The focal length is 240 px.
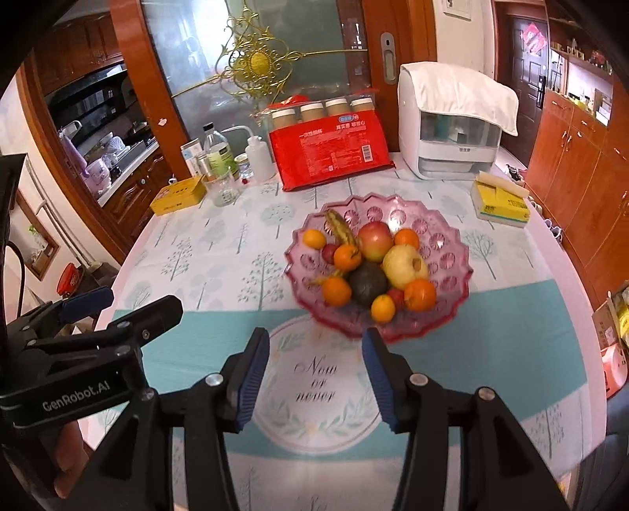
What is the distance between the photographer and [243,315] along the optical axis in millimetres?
381

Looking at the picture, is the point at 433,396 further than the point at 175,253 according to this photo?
No

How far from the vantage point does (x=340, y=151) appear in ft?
1.70

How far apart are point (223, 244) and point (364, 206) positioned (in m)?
0.31

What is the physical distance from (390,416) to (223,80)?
31.72 inches

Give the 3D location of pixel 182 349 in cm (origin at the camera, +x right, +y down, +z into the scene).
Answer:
(-23.1, 13.6, 35.6)

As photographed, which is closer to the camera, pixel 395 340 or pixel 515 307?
pixel 395 340

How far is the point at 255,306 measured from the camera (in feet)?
1.28

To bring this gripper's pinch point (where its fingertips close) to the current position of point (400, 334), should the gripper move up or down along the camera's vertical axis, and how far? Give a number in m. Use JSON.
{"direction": "down", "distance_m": 0.036}

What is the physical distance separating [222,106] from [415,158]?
0.58m

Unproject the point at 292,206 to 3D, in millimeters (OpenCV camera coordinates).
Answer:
(-53, -147, 538)

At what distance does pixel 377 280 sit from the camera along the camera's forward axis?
0.32 metres

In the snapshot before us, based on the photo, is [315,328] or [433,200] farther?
[433,200]

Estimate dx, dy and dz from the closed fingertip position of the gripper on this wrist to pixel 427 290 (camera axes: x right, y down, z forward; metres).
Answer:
(0.141, -0.012, 0.152)

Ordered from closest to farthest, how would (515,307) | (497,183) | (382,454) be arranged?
(382,454) < (515,307) < (497,183)

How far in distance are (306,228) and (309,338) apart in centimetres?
17.5

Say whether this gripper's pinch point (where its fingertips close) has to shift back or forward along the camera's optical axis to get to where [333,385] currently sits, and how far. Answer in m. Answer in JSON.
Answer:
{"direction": "forward", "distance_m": 0.166}

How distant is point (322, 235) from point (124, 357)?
32.9 centimetres

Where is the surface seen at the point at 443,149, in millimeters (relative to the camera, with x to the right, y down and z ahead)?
(293, -276, 442)

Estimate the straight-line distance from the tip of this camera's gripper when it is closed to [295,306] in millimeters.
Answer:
254

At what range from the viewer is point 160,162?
1.45 meters

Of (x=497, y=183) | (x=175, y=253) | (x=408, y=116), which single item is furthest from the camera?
(x=175, y=253)

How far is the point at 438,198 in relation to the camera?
487 mm

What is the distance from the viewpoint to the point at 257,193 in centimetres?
59.9

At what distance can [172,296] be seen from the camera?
0.12 metres

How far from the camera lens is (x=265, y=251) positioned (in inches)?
18.18

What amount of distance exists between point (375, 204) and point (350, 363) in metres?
0.27
